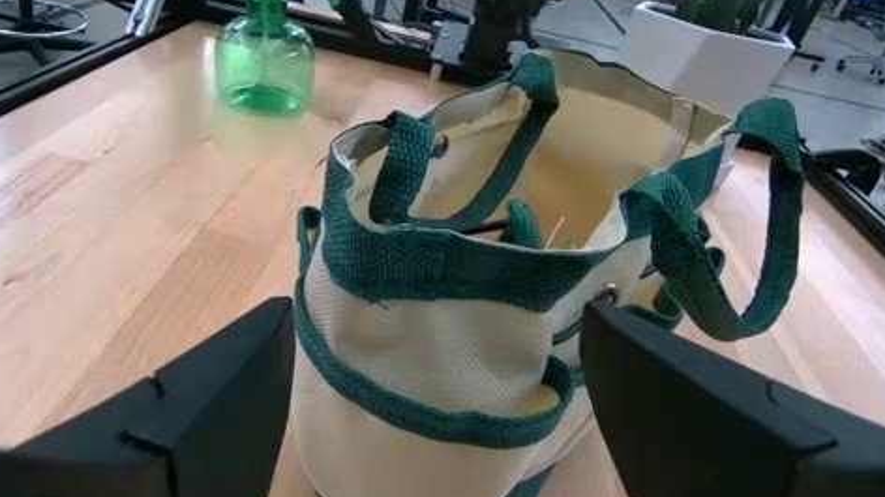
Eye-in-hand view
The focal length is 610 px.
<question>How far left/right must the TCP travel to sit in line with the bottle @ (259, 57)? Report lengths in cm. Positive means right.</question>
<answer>-11.8</answer>
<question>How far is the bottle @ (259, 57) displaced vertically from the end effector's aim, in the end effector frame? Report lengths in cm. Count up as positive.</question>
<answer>0.7</answer>
